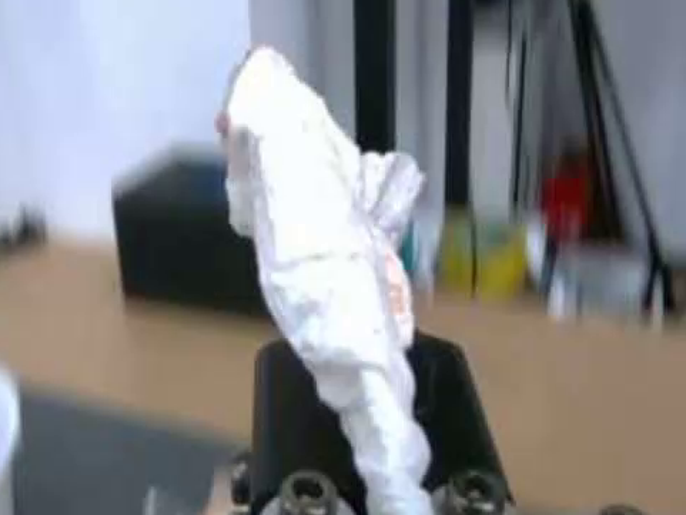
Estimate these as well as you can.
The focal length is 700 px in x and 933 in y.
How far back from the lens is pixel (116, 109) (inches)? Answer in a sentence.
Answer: It's 32.9 inches away.
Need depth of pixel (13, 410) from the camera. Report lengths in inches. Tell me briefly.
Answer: Depth: 14.9 inches.
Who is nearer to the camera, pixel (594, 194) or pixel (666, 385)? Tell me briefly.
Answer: Looks like pixel (666, 385).
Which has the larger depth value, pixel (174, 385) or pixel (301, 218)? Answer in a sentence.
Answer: Pixel (174, 385) is the more distant one.
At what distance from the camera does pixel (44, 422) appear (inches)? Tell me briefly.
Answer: 22.4 inches.
